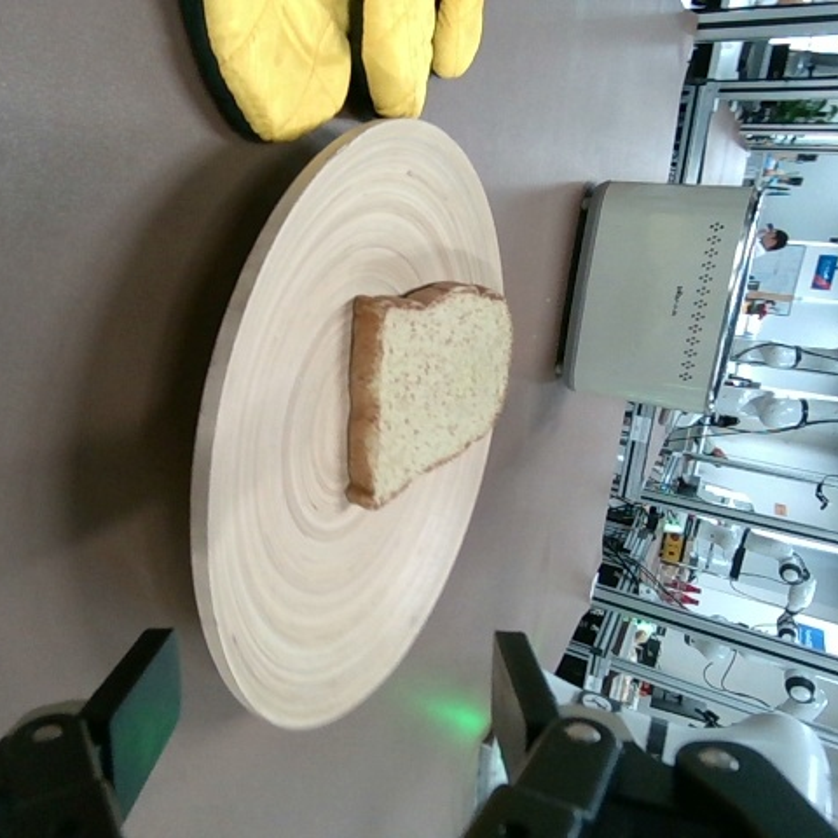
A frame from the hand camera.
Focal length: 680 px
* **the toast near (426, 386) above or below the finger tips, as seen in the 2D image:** above
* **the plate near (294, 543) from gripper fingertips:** 0.171 m
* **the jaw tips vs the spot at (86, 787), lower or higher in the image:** higher
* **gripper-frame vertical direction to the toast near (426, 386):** up
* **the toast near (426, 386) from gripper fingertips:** 0.243 m
